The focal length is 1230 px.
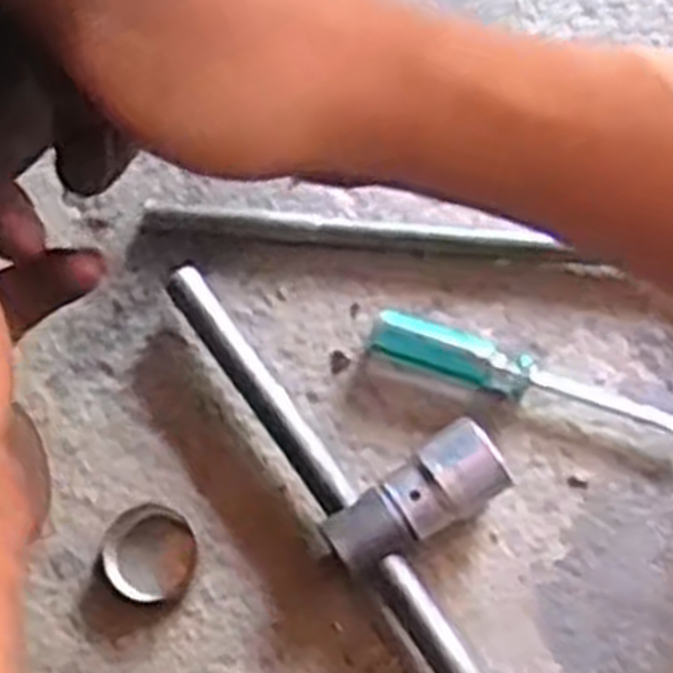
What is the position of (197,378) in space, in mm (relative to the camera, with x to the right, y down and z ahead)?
(-77, 23, 681)

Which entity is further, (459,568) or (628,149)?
(459,568)

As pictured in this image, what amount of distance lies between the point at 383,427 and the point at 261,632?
12.6 centimetres

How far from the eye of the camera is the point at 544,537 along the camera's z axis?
25.79 inches

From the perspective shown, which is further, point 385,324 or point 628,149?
point 385,324

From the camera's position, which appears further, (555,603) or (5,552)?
(555,603)

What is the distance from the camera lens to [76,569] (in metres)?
0.645

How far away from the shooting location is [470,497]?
2.050 ft

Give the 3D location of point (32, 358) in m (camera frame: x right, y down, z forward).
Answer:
(-0.168, 0.012, 0.682)

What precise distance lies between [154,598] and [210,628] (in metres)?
0.033

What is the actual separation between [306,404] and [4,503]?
16.26 inches

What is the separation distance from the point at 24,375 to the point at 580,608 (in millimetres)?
325

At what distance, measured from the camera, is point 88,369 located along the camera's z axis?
0.682 meters

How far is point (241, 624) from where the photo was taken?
64.1cm

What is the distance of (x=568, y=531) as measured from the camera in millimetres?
657

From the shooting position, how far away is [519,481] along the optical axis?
26.18 inches

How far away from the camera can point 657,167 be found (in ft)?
0.921

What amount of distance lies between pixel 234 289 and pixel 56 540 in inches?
6.57

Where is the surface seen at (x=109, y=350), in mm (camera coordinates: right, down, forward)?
(-126, 8, 685)

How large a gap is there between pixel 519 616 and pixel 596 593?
43mm

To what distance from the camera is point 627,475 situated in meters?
0.667
